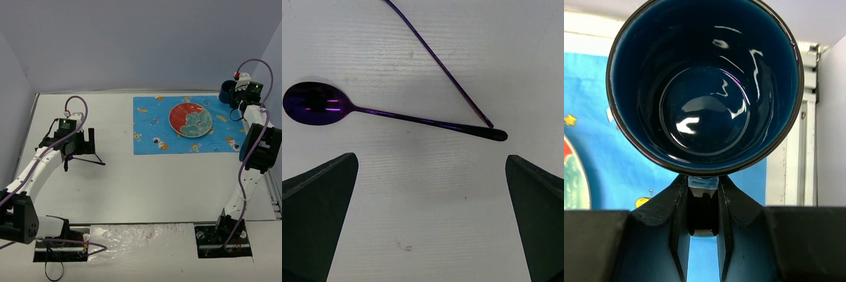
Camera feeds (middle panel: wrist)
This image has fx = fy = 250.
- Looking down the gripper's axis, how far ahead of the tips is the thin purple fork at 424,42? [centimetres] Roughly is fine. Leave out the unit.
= 13
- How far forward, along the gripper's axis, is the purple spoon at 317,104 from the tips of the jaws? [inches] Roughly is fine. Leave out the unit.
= 3
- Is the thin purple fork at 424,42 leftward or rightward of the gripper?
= left
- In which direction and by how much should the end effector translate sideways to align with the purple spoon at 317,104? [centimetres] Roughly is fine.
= left: 10
